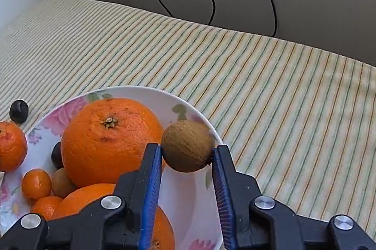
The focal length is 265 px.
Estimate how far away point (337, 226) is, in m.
0.062
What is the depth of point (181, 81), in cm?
25.6
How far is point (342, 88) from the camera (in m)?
0.214
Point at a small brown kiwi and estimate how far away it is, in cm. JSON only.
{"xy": [188, 146], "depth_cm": 11.3}
